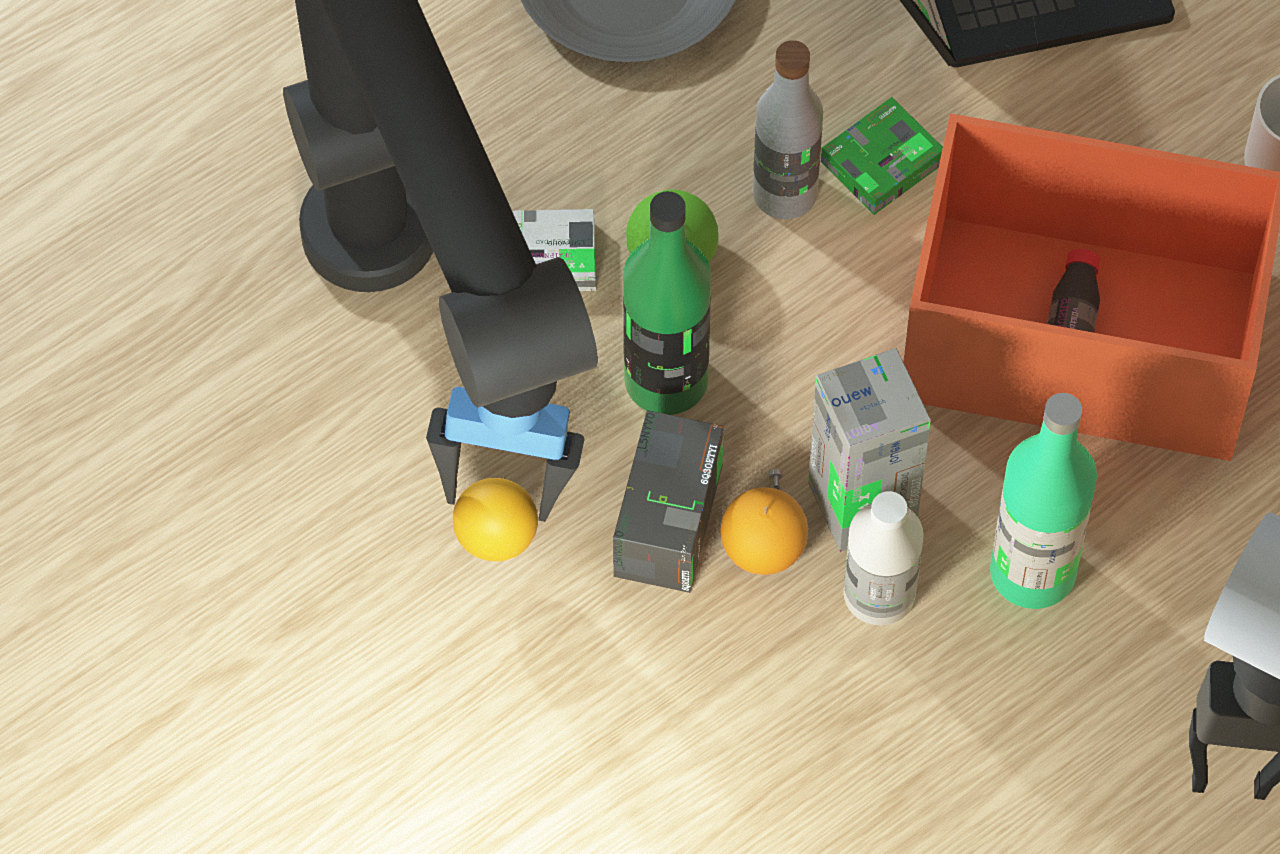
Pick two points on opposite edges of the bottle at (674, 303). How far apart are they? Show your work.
Real span ≈ 7.5 cm
Edges: (623, 303), (710, 303)
Apparent span = 710 - 623 = 87 px
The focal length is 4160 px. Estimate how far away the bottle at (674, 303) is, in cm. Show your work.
Depth = focal length · real span / apparent span = 4160 · 7.5 / 87 = 358.6 cm
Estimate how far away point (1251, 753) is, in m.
3.566
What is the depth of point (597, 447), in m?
3.704
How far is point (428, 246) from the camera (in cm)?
376.9
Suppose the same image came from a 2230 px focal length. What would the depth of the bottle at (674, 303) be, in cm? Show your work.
Depth = focal length · real span / apparent span = 2230 · 7.5 / 87 = 192.2 cm
